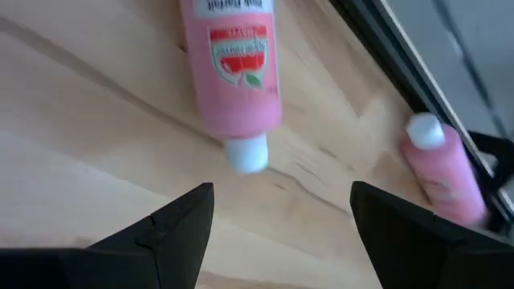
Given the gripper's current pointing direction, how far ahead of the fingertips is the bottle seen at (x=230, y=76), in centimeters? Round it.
About 4 centimetres, forward only.
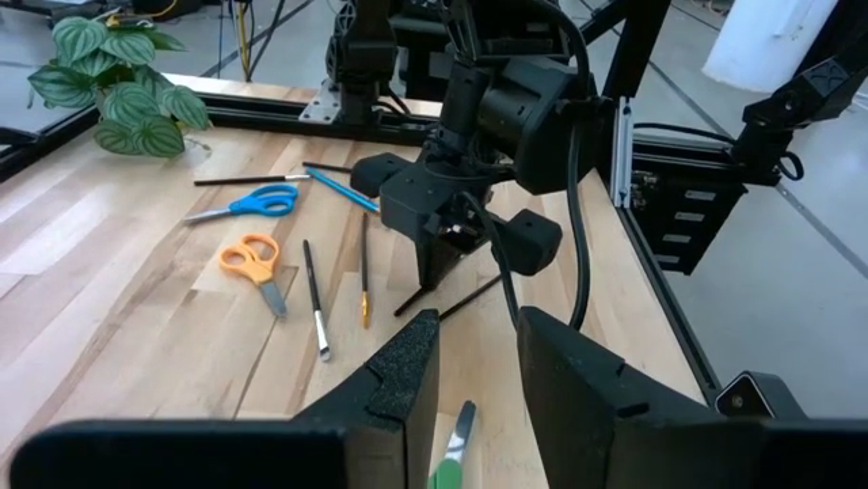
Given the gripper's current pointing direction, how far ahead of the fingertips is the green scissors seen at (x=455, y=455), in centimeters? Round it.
About 14 centimetres, forward only.
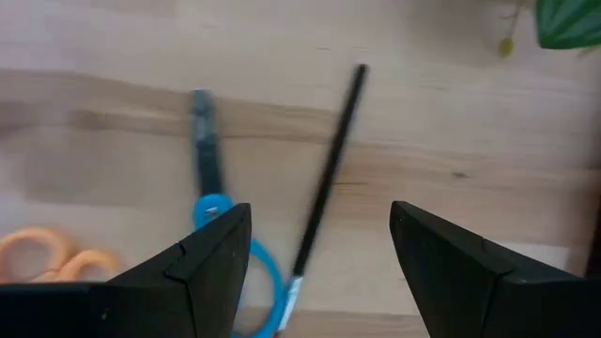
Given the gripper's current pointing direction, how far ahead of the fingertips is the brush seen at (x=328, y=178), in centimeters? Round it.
About 4 centimetres, forward only.
